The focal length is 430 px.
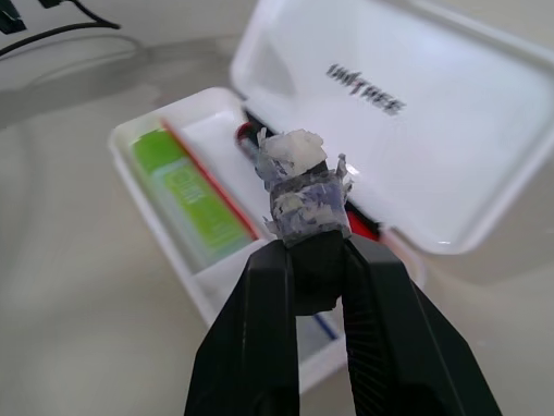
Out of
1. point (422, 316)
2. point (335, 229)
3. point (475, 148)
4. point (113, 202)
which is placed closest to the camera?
point (422, 316)

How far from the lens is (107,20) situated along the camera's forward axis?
1.559 ft

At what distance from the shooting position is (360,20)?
0.790 feet

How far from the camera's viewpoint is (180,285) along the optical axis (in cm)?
22.0

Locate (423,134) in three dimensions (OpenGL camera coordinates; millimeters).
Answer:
(71, 35, -206)

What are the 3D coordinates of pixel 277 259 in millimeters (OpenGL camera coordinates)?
(0, -10, -83)

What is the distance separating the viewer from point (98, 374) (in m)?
0.190

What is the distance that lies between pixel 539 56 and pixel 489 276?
97mm

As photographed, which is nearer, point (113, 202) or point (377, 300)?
point (377, 300)

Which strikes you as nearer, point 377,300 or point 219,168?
point 377,300

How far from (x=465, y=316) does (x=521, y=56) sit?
0.113 metres

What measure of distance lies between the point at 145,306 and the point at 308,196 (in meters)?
0.150

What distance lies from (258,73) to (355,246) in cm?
23.2

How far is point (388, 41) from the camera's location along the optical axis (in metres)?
0.227

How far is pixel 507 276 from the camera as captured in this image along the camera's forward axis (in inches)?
7.81

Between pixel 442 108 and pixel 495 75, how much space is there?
0.026 meters

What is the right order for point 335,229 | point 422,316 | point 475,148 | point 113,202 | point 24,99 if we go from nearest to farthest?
point 422,316
point 335,229
point 475,148
point 113,202
point 24,99

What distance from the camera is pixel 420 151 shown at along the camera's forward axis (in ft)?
0.676

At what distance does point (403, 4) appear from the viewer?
0.220m

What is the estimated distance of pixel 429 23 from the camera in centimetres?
21.1

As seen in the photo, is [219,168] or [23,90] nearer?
[219,168]

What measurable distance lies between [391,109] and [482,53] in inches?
1.90

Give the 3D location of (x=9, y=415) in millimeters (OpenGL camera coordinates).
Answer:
(-116, -90, -182)
